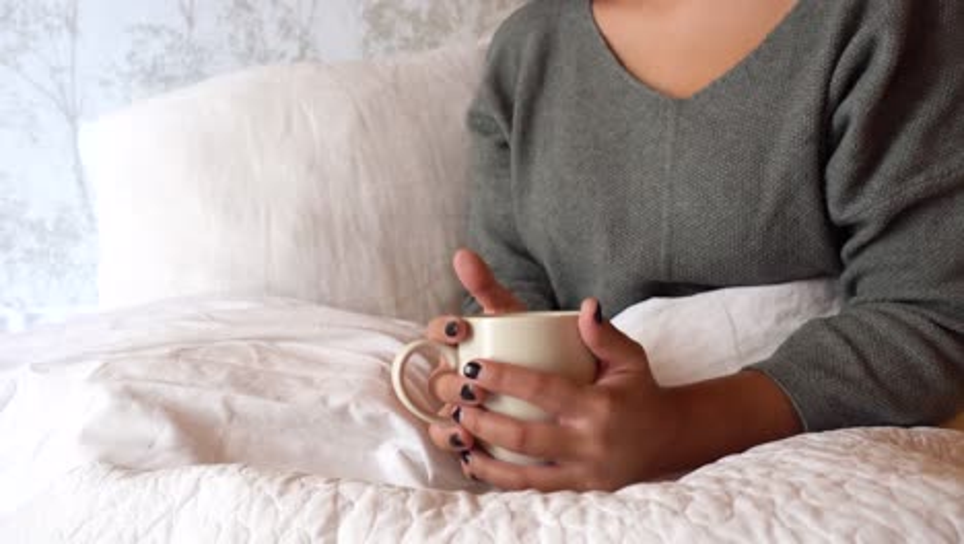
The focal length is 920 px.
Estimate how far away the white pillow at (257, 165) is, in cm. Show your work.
Edges: (97, 223), (465, 180)
True size ≈ 36.2 cm
Size in pixels = √((465 − 97)² + (223 − 180)²) = 371 px
Depth = focal length × true size / size in pixels = 920 × 36.2 / 371 = 89.8 cm
